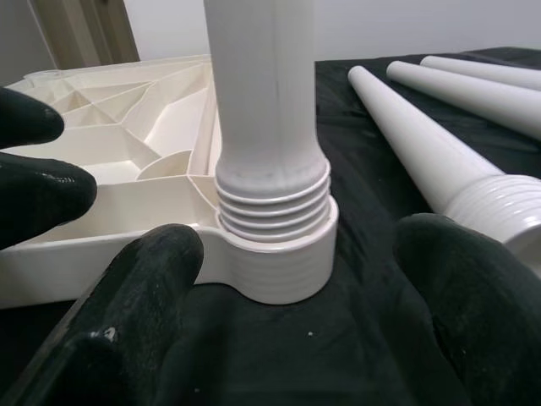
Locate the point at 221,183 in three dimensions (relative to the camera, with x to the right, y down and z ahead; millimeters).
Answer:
(-19, -6, 130)

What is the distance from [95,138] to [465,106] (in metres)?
0.34

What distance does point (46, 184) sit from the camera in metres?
0.13

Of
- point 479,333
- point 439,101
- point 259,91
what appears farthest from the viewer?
point 439,101

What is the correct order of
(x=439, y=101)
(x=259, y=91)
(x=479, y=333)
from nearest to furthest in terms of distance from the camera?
(x=479, y=333), (x=259, y=91), (x=439, y=101)

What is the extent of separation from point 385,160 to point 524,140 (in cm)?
12.0

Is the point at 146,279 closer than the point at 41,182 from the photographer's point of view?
Yes

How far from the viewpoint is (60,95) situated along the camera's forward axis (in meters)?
0.44

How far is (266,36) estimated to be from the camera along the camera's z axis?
0.10m

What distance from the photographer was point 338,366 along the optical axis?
120 millimetres

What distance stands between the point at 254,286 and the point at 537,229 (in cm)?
10.2

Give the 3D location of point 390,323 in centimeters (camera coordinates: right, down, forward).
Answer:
(4.7, 4.9, 13.3)

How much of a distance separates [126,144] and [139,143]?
31mm

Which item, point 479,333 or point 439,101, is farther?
point 439,101

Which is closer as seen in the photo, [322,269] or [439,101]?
[322,269]

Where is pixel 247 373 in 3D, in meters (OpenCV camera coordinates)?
(-0.009, 0.062, 0.121)

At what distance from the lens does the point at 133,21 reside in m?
0.57

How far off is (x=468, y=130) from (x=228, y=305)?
0.26 m

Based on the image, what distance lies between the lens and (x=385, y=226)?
183mm

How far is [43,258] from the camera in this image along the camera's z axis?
133 millimetres

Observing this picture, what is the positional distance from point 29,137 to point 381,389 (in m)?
0.16

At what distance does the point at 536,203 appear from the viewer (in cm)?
11.7

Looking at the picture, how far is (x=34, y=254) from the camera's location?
0.13 meters
